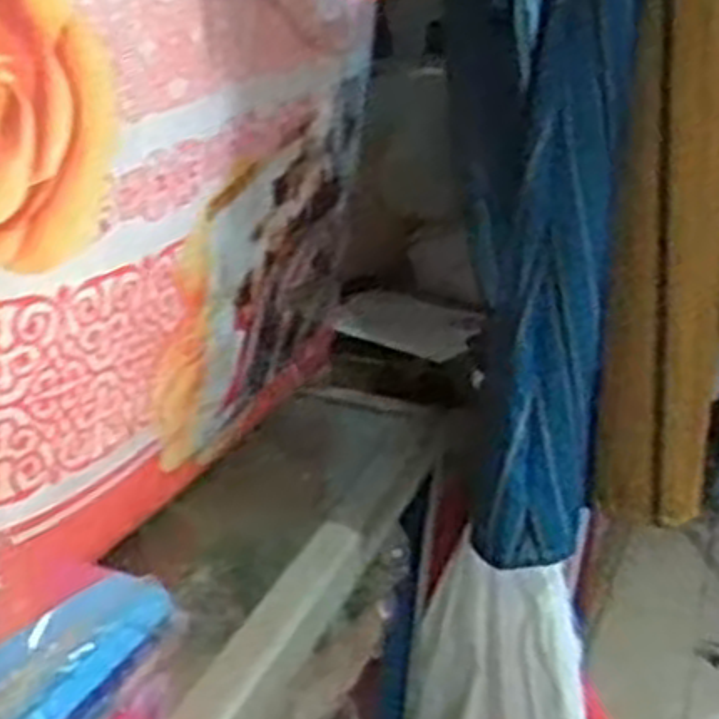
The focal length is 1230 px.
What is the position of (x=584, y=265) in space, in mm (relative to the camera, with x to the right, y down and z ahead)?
(142, -61, 792)

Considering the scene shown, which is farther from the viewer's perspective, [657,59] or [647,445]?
[647,445]

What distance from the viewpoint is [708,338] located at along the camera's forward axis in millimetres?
812

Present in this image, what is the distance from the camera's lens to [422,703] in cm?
116.9

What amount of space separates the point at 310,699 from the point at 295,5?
509 mm

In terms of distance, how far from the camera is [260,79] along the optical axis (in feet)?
2.522

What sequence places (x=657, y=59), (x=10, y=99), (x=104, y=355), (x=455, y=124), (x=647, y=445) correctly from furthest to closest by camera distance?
(x=455, y=124) > (x=647, y=445) > (x=657, y=59) > (x=104, y=355) > (x=10, y=99)

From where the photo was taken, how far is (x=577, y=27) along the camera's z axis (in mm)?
763

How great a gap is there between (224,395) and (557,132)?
28.6 cm

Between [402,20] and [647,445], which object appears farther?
[402,20]

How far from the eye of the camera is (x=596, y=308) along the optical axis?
801mm

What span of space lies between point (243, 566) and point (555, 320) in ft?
0.976

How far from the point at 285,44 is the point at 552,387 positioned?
0.931 ft

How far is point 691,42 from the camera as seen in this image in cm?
73.8

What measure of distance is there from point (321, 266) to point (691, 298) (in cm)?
30.9

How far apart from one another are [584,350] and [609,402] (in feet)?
0.139

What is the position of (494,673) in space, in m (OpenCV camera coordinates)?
(0.118, 0.276, 1.123)

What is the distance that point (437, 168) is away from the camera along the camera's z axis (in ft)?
4.205

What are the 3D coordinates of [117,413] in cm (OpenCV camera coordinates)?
(-14.0, 3.1, 70.8)

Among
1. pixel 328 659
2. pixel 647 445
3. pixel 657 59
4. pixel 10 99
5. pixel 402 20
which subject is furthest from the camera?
pixel 402 20

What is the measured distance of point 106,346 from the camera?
0.675 meters

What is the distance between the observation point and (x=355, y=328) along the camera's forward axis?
1195mm

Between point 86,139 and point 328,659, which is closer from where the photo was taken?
point 86,139
